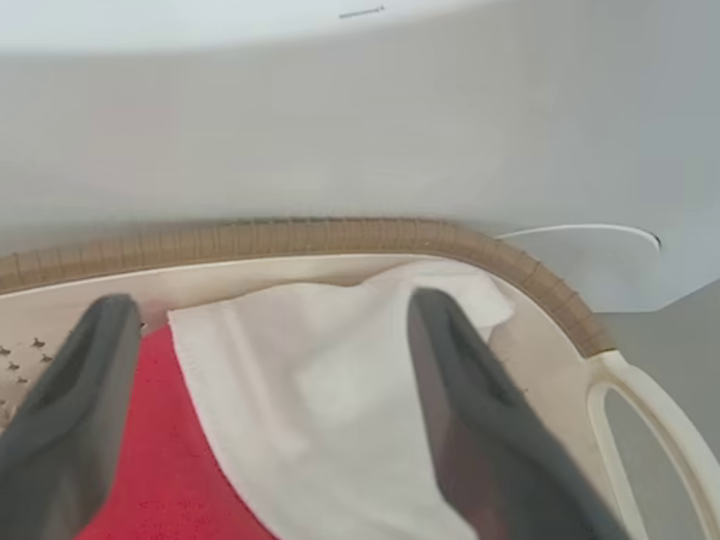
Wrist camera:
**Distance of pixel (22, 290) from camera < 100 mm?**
no

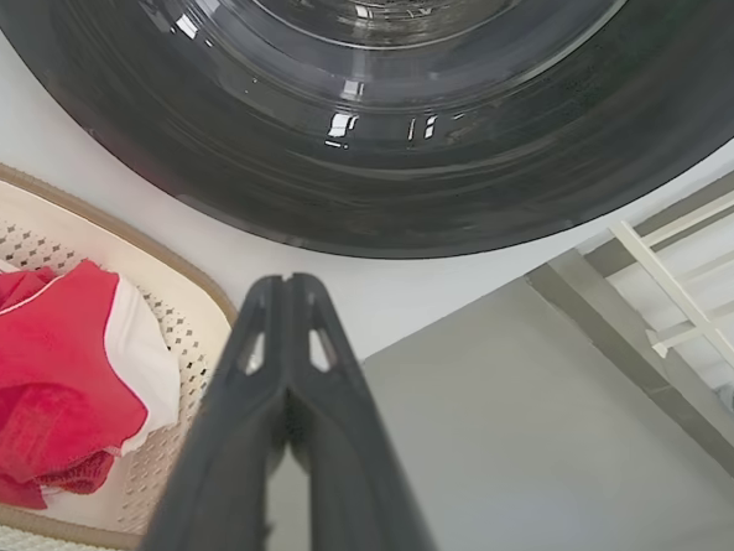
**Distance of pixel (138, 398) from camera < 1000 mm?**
yes

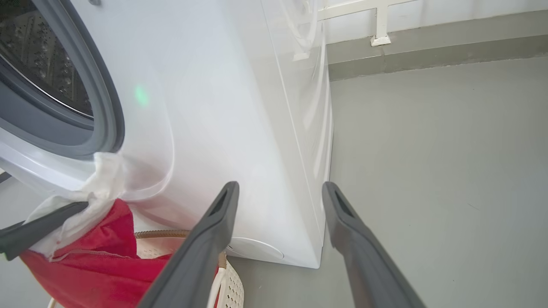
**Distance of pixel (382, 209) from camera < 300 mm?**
no

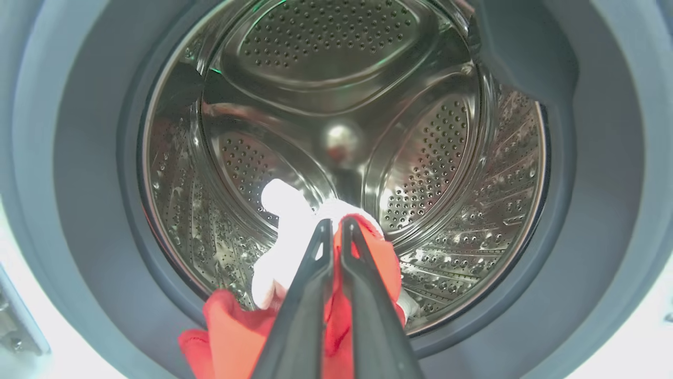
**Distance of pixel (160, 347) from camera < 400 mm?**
yes

